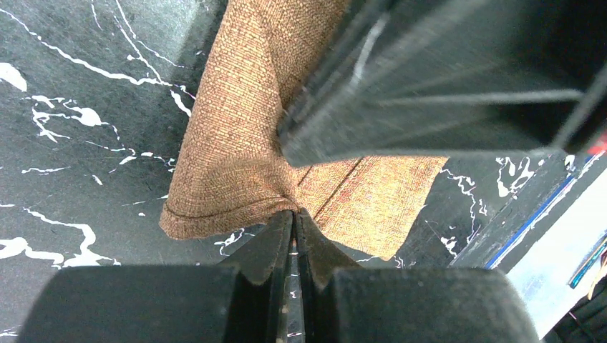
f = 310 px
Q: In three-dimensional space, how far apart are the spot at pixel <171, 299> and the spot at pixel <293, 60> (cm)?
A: Roughly 9.3 cm.
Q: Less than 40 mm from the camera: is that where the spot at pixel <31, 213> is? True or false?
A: False.
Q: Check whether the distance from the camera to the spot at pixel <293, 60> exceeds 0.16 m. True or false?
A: False.
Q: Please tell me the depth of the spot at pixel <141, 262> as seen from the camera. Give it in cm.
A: Roughly 13.6 cm.
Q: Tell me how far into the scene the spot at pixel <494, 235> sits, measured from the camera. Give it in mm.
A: Roughly 294 mm.
